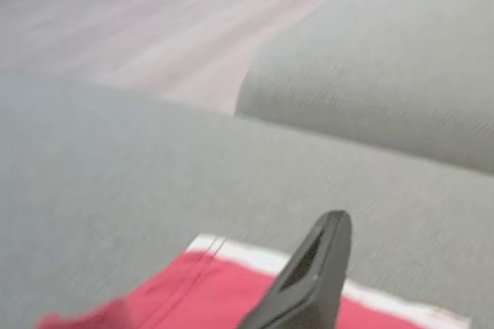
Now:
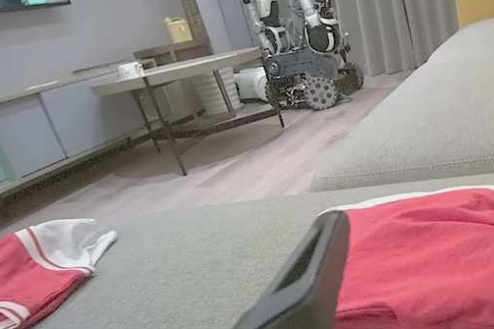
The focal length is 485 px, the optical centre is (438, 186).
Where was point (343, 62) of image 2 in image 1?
out of view
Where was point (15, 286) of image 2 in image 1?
out of view
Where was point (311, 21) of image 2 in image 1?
out of view
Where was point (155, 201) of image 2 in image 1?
out of view
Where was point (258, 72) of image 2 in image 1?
out of view
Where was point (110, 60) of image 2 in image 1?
out of view
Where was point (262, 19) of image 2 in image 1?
out of view
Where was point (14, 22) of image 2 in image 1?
out of view
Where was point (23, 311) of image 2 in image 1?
out of view
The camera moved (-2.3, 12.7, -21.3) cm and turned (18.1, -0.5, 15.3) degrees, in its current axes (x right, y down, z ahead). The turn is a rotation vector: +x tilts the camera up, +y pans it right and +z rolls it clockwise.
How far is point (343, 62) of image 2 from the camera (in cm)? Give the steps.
Same point in image 1: out of view, so can't triangulate
Depth ≈ 330.1 cm
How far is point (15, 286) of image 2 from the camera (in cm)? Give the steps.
Same point in image 1: out of view, so can't triangulate
Depth ≈ 43.8 cm
